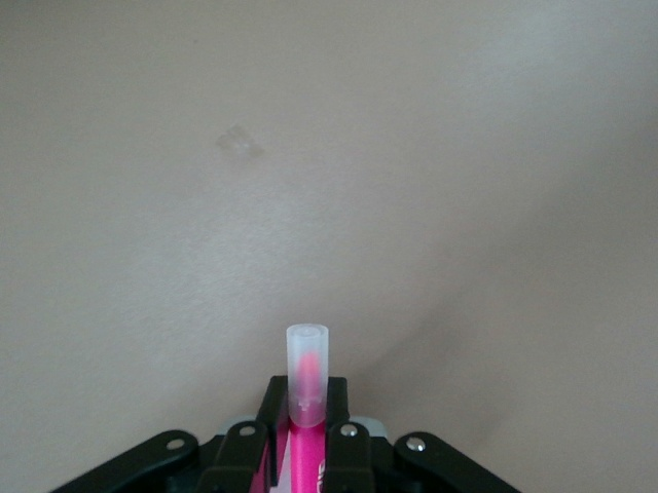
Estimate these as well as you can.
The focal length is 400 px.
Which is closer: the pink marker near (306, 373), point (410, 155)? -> the pink marker near (306, 373)
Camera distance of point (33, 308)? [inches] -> approx. 9.4 inches
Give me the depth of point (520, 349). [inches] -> approx. 11.2 inches
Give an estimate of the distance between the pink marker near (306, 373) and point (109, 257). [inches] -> approx. 6.9 inches
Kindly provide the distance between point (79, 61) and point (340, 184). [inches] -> approx. 7.6 inches
